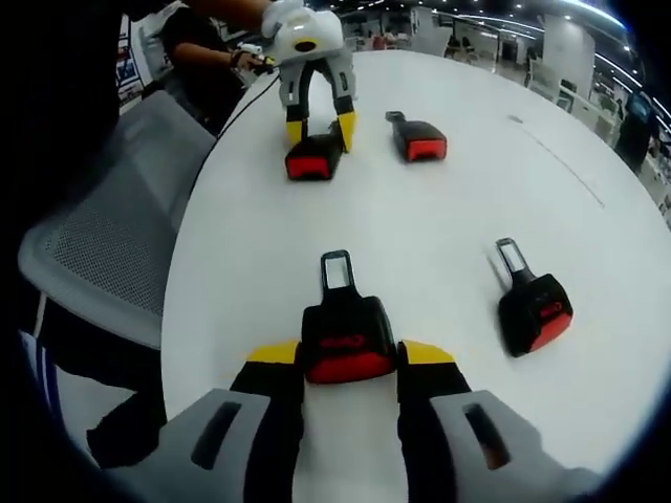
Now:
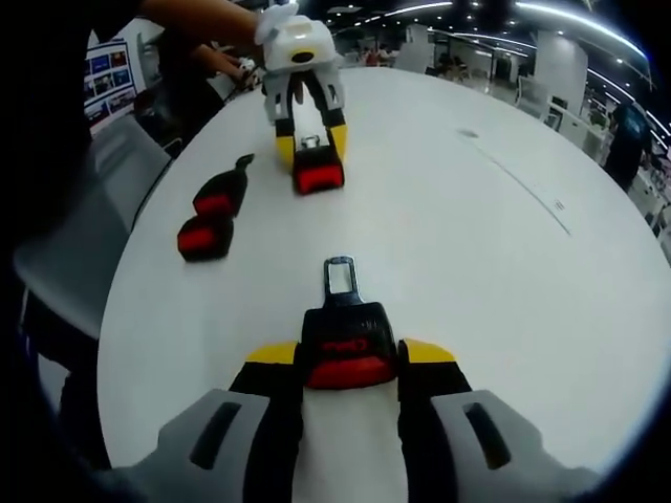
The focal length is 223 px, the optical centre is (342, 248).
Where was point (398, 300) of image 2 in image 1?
[528, 254]
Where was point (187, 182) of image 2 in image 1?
[251, 156]
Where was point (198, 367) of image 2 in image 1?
hidden
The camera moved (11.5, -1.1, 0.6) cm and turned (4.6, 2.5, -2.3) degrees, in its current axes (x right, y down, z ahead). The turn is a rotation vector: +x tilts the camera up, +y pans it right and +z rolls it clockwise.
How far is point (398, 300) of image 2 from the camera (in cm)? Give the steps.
In image 1: (528, 254)
Lens distortion: too large to triangulate
Depth ≈ 14.0 cm
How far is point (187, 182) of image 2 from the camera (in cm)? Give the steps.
In image 1: (251, 156)
Lens distortion: too large to triangulate
Depth ≈ 29.2 cm
